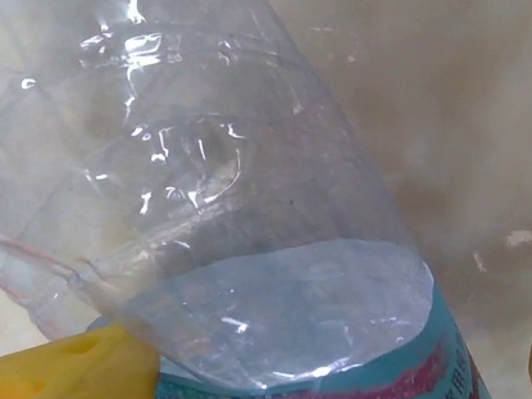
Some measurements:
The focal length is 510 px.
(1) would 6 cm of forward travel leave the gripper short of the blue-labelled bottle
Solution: No
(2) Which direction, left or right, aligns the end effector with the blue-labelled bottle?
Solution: left
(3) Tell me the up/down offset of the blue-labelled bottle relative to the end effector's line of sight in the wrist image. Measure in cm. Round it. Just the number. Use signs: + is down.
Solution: -2
